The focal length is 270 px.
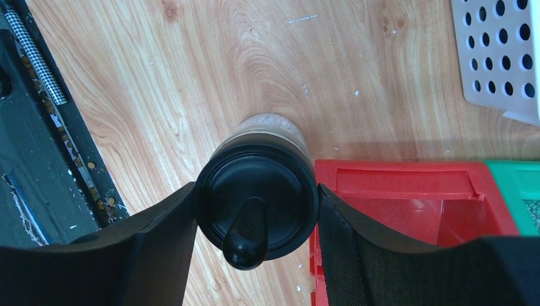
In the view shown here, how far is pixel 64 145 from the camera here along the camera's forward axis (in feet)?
0.872

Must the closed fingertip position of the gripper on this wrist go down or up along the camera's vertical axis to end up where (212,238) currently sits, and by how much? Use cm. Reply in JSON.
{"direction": "down", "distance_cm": 2.4}

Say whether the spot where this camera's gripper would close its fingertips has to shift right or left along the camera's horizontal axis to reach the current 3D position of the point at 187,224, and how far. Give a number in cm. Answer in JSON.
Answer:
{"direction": "left", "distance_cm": 2.9}

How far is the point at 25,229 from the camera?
0.279 m

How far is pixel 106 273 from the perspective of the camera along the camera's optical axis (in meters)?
0.063

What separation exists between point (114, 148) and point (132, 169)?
0.025 m

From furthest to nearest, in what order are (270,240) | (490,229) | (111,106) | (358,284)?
(111,106) > (490,229) > (270,240) > (358,284)

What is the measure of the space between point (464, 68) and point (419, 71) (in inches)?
1.12

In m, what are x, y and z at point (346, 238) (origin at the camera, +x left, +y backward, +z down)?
(-0.024, -0.083, 0.026)

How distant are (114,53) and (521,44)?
0.275 meters

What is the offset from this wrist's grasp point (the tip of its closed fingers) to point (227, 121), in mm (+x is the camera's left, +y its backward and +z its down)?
(28, -86, -45)

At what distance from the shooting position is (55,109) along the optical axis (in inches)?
10.39

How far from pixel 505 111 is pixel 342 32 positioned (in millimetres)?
118

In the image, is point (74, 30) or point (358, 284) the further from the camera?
point (74, 30)

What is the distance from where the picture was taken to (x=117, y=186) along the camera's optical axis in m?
0.263

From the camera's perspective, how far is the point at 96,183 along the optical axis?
0.937 ft

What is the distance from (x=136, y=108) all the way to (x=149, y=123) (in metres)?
0.017

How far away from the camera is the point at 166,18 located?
21.8cm

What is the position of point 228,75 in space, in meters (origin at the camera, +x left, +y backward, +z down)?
(0.032, -0.225, -0.062)

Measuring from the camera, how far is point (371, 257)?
61 millimetres

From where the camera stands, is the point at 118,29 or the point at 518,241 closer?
the point at 518,241

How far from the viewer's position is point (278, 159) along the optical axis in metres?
0.126

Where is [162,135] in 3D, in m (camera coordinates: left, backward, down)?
(0.094, -0.245, -0.014)

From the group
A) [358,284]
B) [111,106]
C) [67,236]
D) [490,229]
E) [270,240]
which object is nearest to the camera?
[358,284]

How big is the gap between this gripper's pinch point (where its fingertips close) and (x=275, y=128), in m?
0.041

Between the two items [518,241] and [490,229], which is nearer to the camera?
[518,241]

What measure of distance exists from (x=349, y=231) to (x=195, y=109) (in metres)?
0.187
